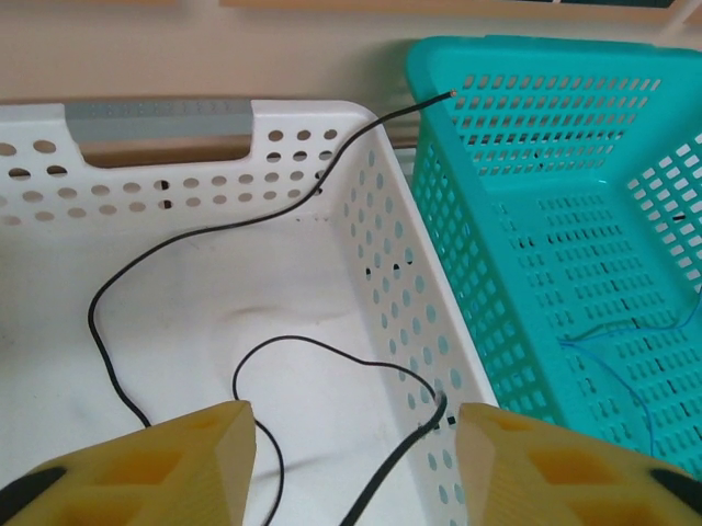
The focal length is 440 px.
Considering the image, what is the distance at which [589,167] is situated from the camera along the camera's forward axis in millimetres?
356

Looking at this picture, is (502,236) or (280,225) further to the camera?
(280,225)

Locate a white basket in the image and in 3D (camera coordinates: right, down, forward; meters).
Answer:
[163, 115], at (-0.084, -0.068, 0.196)

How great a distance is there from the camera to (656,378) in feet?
0.946

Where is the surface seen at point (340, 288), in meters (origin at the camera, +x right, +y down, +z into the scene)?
(-0.005, 0.014, 0.263)

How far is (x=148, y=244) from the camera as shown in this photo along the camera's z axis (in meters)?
0.245

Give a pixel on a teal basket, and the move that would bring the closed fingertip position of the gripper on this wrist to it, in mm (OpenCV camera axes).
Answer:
(527,220), offset (135, -68, 236)

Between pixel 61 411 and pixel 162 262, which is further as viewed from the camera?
pixel 162 262

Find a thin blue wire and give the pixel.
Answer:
(615, 332)

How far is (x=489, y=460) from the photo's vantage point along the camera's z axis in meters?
0.074

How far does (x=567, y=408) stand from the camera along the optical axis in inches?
5.86

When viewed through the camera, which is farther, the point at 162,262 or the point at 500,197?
the point at 500,197

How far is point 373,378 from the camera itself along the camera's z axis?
9.53 inches

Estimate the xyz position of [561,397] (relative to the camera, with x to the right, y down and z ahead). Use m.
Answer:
(0.074, 0.046, 0.151)

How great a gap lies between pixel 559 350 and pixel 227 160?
0.180 metres

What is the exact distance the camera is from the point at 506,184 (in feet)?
1.099

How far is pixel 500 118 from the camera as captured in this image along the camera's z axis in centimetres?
28.5

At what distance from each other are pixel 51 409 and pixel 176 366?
0.184 feet

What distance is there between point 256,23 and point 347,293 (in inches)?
6.14

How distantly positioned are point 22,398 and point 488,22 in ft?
1.080
